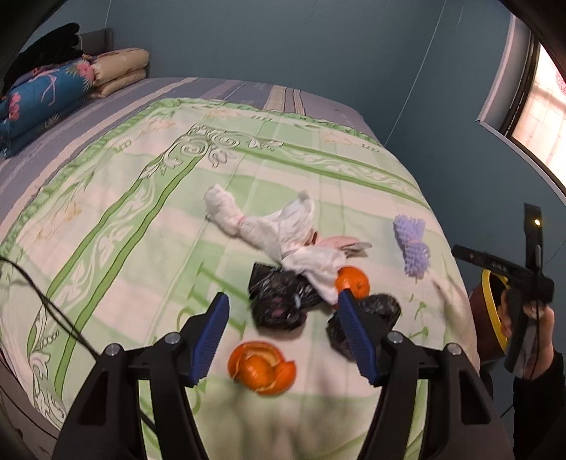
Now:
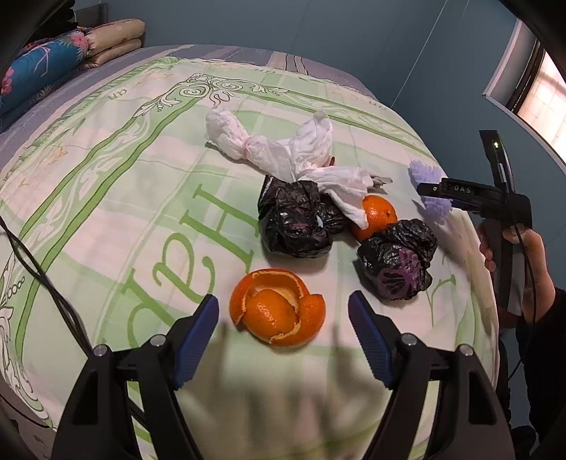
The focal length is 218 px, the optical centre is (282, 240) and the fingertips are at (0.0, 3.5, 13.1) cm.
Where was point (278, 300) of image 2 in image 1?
[262, 363]
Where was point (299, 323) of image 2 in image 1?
[275, 382]
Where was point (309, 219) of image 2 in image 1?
[286, 304]
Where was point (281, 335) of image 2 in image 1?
[262, 388]
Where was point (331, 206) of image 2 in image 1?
[308, 285]
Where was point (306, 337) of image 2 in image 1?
[282, 389]
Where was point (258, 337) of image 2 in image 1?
[247, 388]
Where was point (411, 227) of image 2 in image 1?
[374, 304]
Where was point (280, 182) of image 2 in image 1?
[265, 268]
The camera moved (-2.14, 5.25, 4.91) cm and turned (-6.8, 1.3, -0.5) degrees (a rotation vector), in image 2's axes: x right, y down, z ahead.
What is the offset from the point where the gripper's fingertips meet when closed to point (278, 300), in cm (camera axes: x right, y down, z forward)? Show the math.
Match in image 1: (262, 363)
Lens distortion: too large to triangulate
Depth ≈ 13.4 cm
Right of the camera = (x − centre x) × depth ÷ focal length = (278 − 282) × 13.4 ÷ 218 = -0.2 cm
Down from the camera = (y − centre y) × depth ÷ focal length = (300 − 240) × 13.4 ÷ 218 = 3.7 cm
Offset = (right, down, depth) − fingertips = (-0.2, 3.7, 13.4) − (0.0, 3.5, 13.1) = (-0.2, 0.2, 0.3) cm
If I closed now, would that point be between the fingertips? yes
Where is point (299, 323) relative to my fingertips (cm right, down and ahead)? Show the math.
Match in image 1: (275, 382)
Lens distortion: too large to triangulate
Depth ≈ 12.6 cm
Right of the camera ≈ 1.0 cm
Down from the camera ≈ 5.1 cm
Offset = (right, down, depth) − fingertips = (1.0, 5.1, 12.6) − (0.0, 3.5, 13.1) = (1.0, 1.6, -0.5) cm
If I closed now, would that point be between the fingertips? maybe
